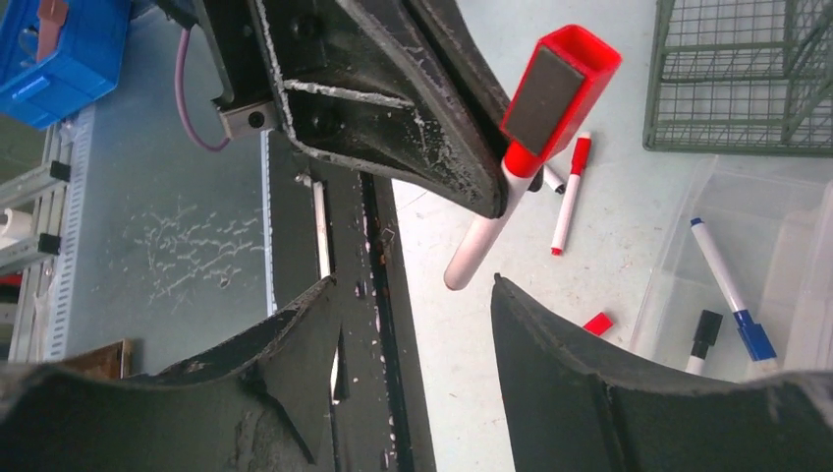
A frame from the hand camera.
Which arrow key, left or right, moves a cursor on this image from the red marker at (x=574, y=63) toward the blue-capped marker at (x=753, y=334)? right
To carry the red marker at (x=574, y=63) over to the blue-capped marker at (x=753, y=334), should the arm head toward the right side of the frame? yes
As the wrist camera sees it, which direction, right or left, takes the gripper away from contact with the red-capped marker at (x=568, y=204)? left
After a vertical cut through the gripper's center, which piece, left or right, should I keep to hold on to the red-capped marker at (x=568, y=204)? right
